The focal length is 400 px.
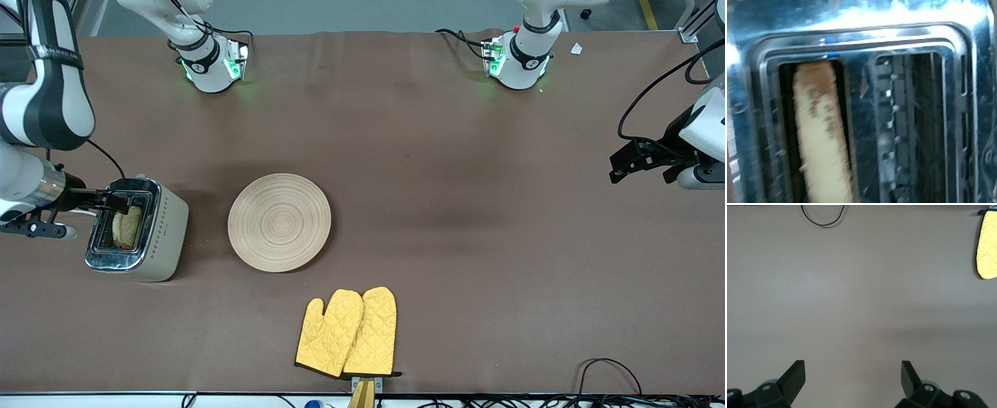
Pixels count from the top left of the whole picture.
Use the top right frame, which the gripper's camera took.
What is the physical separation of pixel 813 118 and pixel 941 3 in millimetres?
88

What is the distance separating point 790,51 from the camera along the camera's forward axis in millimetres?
205

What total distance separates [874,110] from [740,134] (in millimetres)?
73

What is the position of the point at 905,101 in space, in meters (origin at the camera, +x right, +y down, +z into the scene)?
(0.033, 0.000, 0.308)

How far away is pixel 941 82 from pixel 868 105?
43 millimetres

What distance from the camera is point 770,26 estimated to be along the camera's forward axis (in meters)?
0.200

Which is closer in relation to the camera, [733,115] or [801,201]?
[733,115]

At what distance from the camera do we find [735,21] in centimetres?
19.9

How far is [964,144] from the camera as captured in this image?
9.00 inches

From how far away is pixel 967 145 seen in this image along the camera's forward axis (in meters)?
0.229

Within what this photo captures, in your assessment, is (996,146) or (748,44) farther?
(996,146)

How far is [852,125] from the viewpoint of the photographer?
218 millimetres

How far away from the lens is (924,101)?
274 mm

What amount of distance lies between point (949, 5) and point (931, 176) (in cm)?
11.9

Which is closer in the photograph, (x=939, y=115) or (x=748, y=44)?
(x=748, y=44)

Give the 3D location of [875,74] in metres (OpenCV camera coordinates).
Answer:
(0.007, -0.015, 0.215)

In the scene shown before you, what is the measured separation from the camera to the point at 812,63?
0.207m

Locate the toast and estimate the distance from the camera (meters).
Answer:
[825, 165], 0.192 meters
